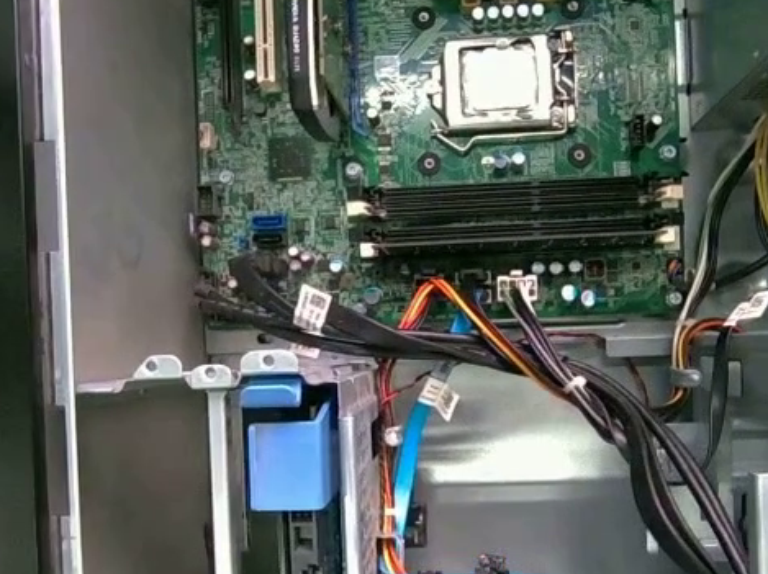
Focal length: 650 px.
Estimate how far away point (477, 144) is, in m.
0.327
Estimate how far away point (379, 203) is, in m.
0.318
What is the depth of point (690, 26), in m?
0.328
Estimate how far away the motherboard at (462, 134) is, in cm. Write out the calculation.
Actual size ≈ 24.3 cm
Edges: (198, 134), (680, 134)
Size in the image = 680 − 198 = 482 px
Distance = focal length × actual size ÷ size in the image = 650 × 24.3 ÷ 482 = 32.8 cm
